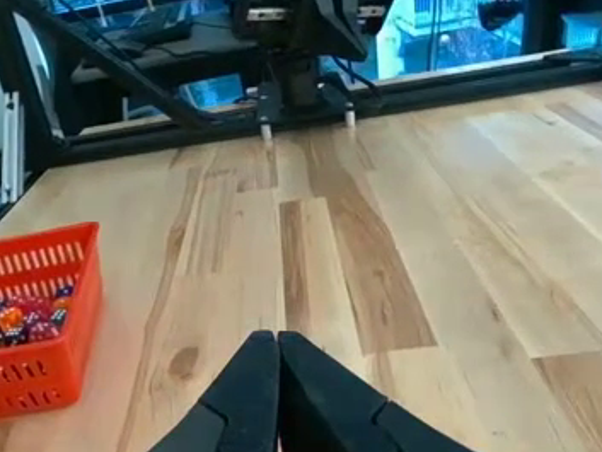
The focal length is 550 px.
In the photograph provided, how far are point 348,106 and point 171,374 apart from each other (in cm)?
47.3

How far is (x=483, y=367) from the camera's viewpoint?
1.034 ft

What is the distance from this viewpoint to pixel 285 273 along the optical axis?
1.391 feet

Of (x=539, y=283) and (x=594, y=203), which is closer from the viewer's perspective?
(x=539, y=283)

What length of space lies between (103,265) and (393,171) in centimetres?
29.6

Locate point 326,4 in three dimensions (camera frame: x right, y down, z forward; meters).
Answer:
(0.023, -0.222, 0.575)

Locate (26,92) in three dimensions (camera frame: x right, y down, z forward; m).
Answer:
(-0.360, -0.175, 0.695)

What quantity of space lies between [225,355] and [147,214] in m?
0.257

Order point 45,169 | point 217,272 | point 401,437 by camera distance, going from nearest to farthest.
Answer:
point 401,437, point 217,272, point 45,169

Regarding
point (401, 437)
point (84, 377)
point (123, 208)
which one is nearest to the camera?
point (401, 437)

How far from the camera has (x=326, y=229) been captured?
18.89 inches

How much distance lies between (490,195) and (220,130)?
1.224 feet

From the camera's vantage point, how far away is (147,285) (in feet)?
1.409

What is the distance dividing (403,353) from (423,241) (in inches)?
5.29

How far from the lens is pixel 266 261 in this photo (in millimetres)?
443

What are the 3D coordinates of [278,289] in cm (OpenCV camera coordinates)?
(-1.7, 4.6, 40.5)

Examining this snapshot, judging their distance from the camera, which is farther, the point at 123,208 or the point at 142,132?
the point at 142,132

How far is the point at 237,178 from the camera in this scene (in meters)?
0.612

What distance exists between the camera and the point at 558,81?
0.747 meters

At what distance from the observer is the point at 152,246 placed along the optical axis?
48.7 cm

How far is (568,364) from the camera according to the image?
311mm

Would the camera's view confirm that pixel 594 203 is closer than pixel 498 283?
No

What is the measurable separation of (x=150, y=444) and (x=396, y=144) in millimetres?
452
